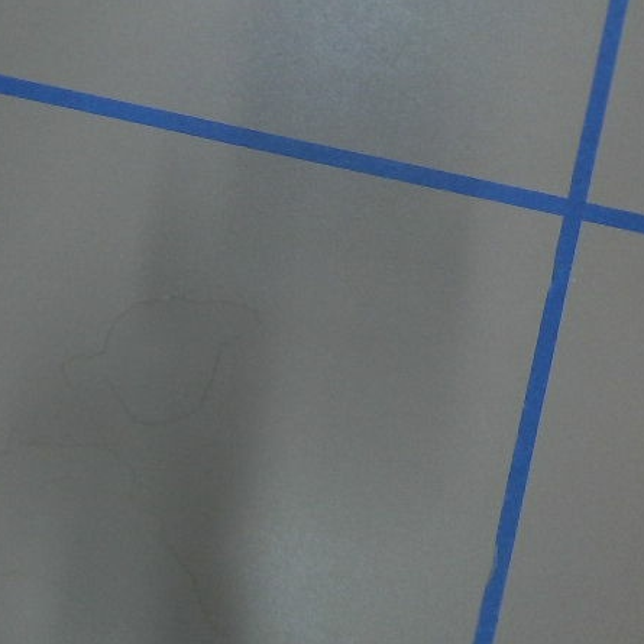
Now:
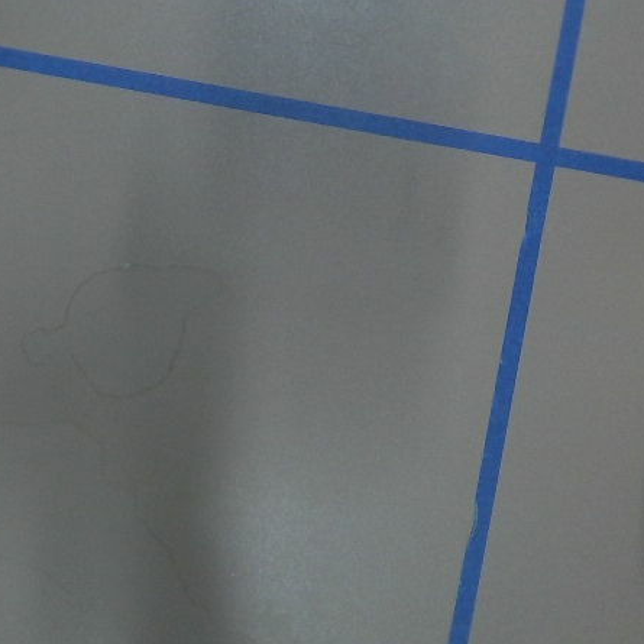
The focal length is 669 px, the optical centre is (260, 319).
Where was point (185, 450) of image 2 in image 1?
[214, 479]
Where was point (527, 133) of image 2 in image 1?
[555, 188]
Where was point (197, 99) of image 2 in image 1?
[241, 143]
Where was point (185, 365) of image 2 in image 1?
[218, 396]
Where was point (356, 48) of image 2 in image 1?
[394, 102]
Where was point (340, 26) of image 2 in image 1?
[380, 81]
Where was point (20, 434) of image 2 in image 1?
[56, 455]
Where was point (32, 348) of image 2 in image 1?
[72, 372]
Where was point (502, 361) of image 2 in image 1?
[526, 406]
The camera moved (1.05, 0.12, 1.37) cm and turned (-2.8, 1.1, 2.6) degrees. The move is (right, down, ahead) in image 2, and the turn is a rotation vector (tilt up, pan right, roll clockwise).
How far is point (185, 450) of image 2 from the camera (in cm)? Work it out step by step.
In image 1: (214, 479)
Lens distortion: small
Without the rotation = (214, 479) rotated by (2.8, -1.1, -2.6) degrees = (208, 447)
Disparity in x = 208 - 185 = 23 px
Pixels from centre = 208 - 260 = -52 px
Depth = (focal length · move right - pixels from centre · move ahead) / disparity = (669 · 1.05 - (-52) · 1.37) / 23 = (702.45 - (-71.24)) / 23 = 773.69 / 23 = 33.6 cm
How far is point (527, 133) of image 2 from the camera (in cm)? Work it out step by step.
In image 1: (555, 188)
Lens distortion: small
Without the rotation = (555, 188) rotated by (2.8, -1.1, -2.6) degrees = (536, 142)
Disparity in x = 536 - 527 = 9 px, too small to triangulate
Depth by eye ≈ 34.1 cm
